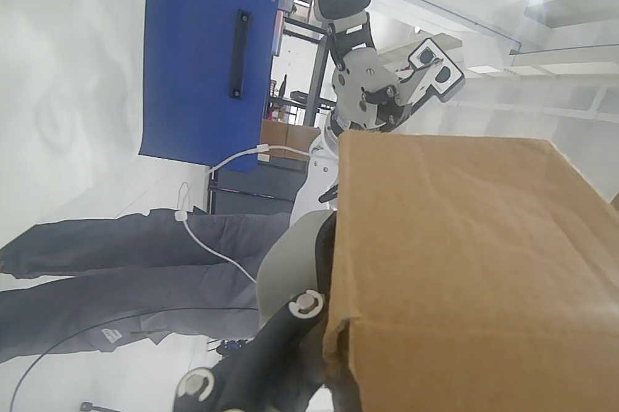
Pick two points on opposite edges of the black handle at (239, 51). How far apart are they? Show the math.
Real size: about 14.0 cm
Edges: (234, 98), (244, 10)
Size in the image = sqrt((244 - 234)^2 + (98 - 10)^2) = 89 px
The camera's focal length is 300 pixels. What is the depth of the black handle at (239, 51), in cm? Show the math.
Distance = focal length * real size / size in the image = 300 * 14.0 / 89 = 47.2 cm
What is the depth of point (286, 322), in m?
0.08
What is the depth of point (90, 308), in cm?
72.0
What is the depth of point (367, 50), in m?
0.29
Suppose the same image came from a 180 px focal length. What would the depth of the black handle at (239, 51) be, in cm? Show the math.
Distance = focal length * real size / size in the image = 180 * 14.0 / 89 = 28.3 cm
